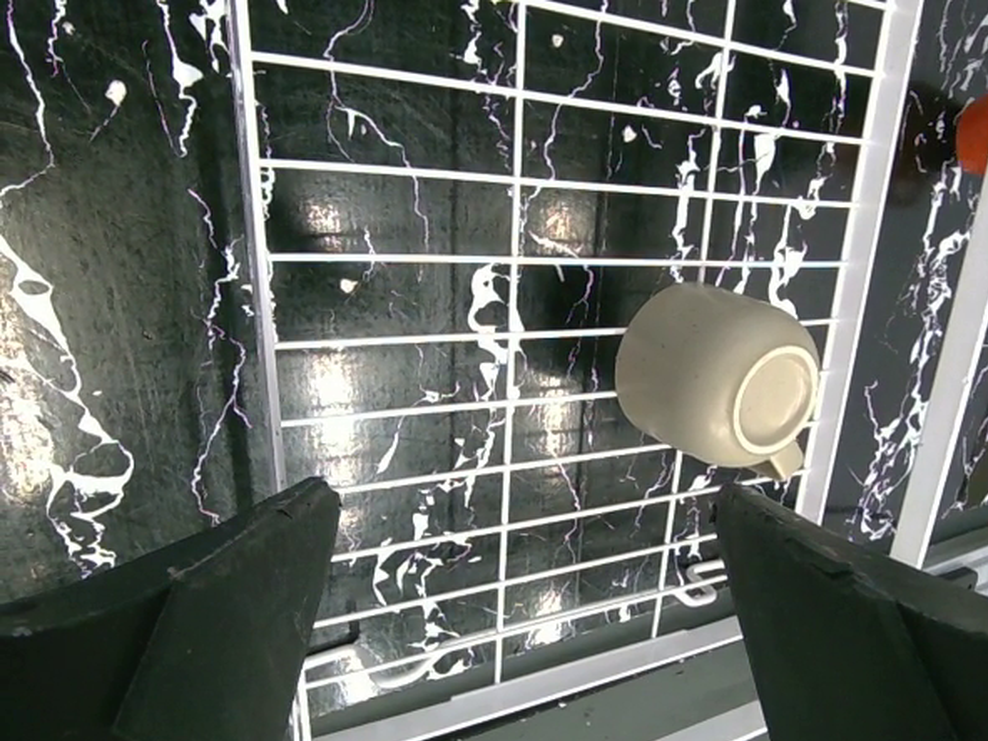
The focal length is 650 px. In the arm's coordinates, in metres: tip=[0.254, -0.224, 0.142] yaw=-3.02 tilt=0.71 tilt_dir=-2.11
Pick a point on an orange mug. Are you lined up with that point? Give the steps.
Orange mug: pixel (978, 126)
Spot straight below the gripper: (378, 360)
Offset right in the image ~ 0.323 m
Offset up in the image ~ 0.101 m
Image right, in the arm's axes = (cos(yaw), sin(yaw)) = (cos(-3.02), sin(-3.02)) = (-0.993, -0.121)
Image up, in the arm's axes = (-sin(yaw), cos(yaw)) = (0.121, -0.993)
Move = offset right * image right + offset up * image up = 0.323 * (-0.993, -0.121) + 0.101 * (0.121, -0.993) = (-0.309, -0.139) m
Goal = tip + move = (0.254, -0.224) + (-0.309, -0.139) = (-0.055, -0.363) m
Length of the move = sqrt((-0.309)**2 + (-0.139)**2) = 0.339 m
Lined up (within 0.02 m)? 0.339 >= 0.02, so no
